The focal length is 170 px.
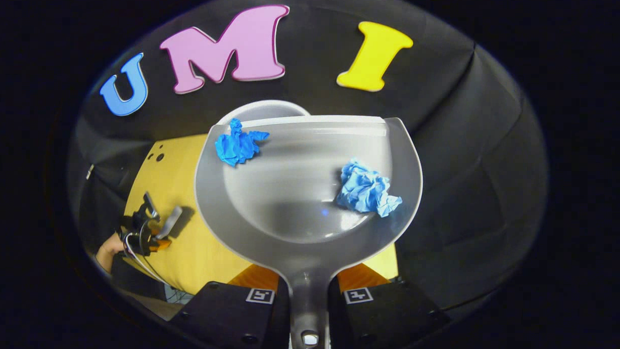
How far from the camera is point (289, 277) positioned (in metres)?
0.090

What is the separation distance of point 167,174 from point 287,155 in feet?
1.331

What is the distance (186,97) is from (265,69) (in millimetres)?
210

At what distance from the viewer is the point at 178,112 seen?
0.294 metres

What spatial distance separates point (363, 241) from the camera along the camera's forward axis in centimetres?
11.8

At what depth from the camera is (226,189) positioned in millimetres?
145

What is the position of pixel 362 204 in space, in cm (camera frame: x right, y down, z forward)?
(4.6, 2.9, 13.3)

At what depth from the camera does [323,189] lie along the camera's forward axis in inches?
5.93

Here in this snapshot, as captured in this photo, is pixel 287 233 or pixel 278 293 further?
pixel 287 233

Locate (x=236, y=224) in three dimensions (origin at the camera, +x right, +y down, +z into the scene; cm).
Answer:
(-6.5, 5.0, 12.6)

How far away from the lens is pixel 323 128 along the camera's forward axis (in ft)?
0.515

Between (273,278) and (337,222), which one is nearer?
(273,278)

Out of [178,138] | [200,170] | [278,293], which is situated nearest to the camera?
[278,293]

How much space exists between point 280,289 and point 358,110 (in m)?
0.418

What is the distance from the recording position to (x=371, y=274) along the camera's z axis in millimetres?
85

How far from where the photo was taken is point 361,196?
5.22 inches

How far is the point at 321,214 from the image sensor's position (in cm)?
14.3

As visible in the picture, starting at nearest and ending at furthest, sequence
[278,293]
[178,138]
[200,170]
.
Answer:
[278,293]
[200,170]
[178,138]

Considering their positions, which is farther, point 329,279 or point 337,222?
point 337,222

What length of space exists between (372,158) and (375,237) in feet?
0.287

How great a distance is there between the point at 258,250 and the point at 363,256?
80 millimetres

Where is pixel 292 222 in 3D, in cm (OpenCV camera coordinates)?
(-1.6, 4.9, 14.0)
